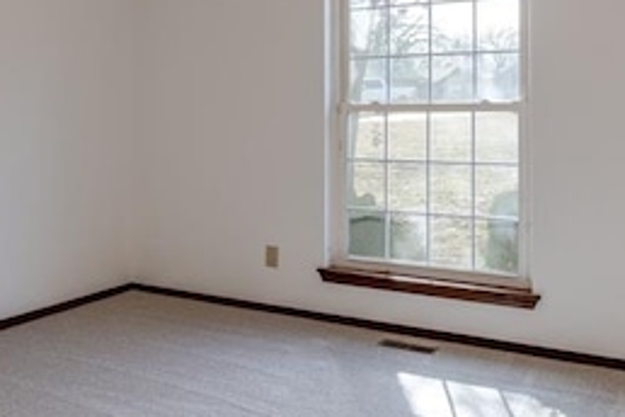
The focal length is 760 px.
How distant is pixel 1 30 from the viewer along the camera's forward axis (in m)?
3.69

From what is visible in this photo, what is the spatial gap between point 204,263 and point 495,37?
2055 mm

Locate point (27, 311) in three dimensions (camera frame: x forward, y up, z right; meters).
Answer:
(4.01, -0.55, -1.53)

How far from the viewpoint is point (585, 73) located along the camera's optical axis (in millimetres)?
3524

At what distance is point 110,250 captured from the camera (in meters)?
4.61

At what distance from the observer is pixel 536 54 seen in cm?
360

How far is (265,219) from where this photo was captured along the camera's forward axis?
170 inches

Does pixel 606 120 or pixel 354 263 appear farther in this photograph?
pixel 354 263

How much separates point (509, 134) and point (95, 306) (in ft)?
7.87

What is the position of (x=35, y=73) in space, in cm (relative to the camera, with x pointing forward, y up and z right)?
(393, 73, -151)

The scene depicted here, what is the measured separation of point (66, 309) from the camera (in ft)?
13.8

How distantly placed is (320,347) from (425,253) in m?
0.75

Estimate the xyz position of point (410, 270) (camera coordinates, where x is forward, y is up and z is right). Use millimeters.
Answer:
(4053, -295, 475)

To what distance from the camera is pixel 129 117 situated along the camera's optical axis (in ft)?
15.3

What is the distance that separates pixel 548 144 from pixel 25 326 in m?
2.70

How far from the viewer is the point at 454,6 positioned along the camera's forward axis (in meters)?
3.83

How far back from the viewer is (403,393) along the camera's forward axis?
318cm

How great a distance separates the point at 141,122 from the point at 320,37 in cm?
133

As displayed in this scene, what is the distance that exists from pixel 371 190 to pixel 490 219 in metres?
0.62
